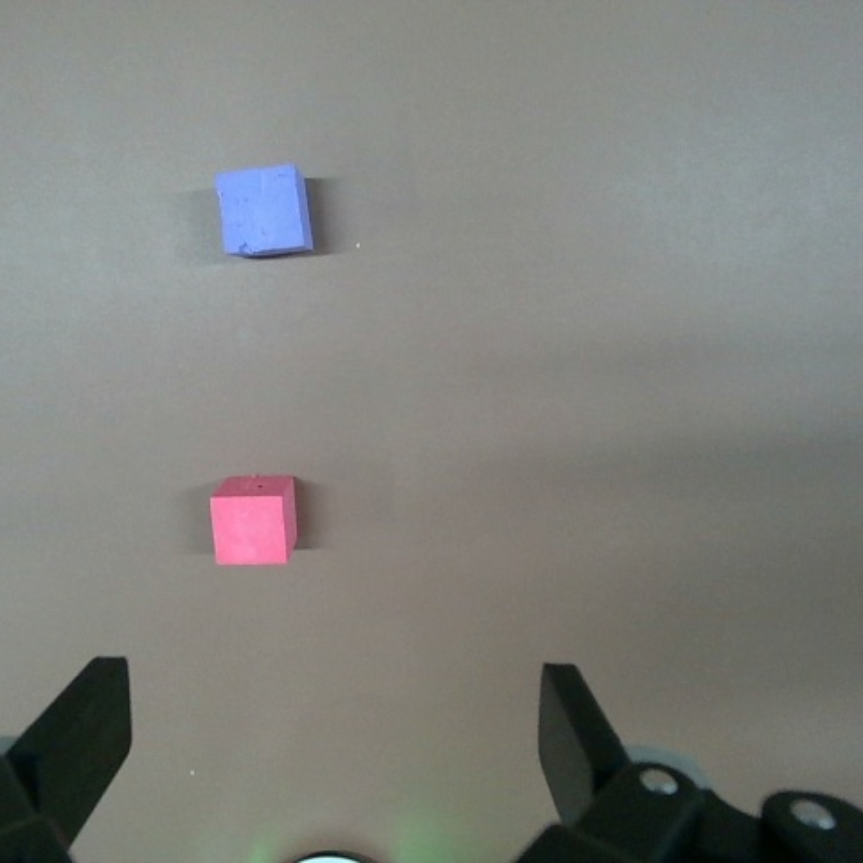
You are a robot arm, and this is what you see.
### As the picture shows it, must the red-pink cube seen at column 250, row 520 be moved right or left so that it lines up with the unmoving gripper?
right

### Is the purple-blue cube seen at column 266, row 211 beyond a 830 millimeters straight-line reach from the fingertips of the gripper? Yes or no?
no

### Advancing 980 millimeters: do the gripper fingertips stop short of the red-pink cube seen at column 250, row 520? Yes or no?
no

